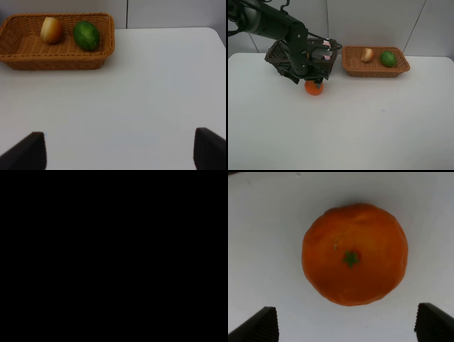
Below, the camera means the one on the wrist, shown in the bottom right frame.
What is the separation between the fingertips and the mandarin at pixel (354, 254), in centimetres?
3.4 centimetres
